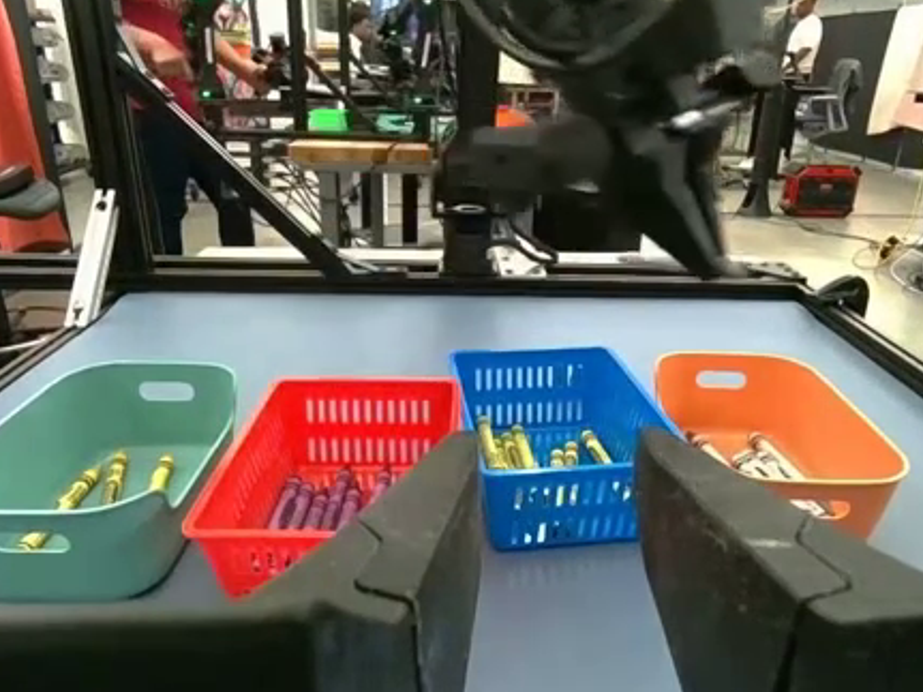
In the wrist camera image, pointing straight at the purple crayon at (292, 483) requires the gripper to move down.
To reach the purple crayon at (292, 483), the hand has to go left.
Along where the gripper points, the separation between its tips and the blue tray at (555, 390) is 34.4 centimeters.
Relative to the end effector, the orange tray at (731, 393) falls on the right.
The along-axis distance from the fingertips to the orange tray at (731, 393) works out to 33.8 centimeters.
Projected onto the approach axis, the distance from the fingertips to the purple crayon at (292, 483) comes to 25.4 centimeters.
